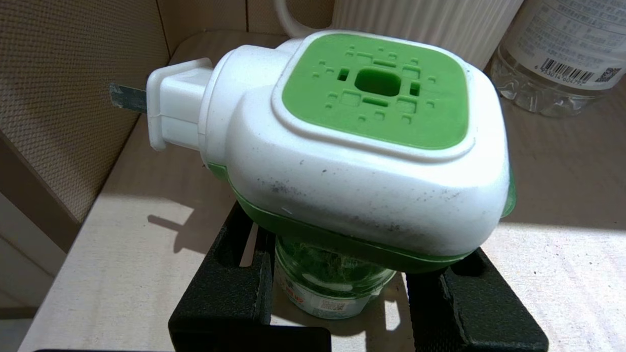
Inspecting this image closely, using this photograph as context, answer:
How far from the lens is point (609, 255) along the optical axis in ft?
0.50

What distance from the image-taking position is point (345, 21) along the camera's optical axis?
17.2 centimetres

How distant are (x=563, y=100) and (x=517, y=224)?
9.8 cm

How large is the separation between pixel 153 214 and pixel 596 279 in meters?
0.19

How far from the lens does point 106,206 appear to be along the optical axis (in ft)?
0.45

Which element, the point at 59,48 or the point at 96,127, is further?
the point at 96,127

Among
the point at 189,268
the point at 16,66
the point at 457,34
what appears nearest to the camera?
the point at 16,66

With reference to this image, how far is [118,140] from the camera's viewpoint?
0.508ft

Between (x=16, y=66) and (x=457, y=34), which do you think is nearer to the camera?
(x=16, y=66)

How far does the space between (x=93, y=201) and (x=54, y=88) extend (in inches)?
1.96

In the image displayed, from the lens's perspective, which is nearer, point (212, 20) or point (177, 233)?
point (177, 233)

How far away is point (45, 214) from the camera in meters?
0.12

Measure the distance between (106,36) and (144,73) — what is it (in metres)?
0.04

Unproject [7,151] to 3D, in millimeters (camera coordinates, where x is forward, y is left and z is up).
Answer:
(97, 92, 7)

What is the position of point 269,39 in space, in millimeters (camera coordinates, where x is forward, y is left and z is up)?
(237, 31, 98)

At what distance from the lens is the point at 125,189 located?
0.474 feet

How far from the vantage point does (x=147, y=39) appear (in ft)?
0.59

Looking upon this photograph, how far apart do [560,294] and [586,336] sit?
16 mm

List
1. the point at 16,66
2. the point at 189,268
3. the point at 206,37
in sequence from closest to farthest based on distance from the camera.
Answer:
the point at 16,66 < the point at 189,268 < the point at 206,37

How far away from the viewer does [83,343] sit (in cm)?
10.6

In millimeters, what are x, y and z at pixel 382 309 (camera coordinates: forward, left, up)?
(125, -26, -51)

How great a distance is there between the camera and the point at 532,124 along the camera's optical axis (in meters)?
0.21

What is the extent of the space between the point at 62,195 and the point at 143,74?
8.5 cm
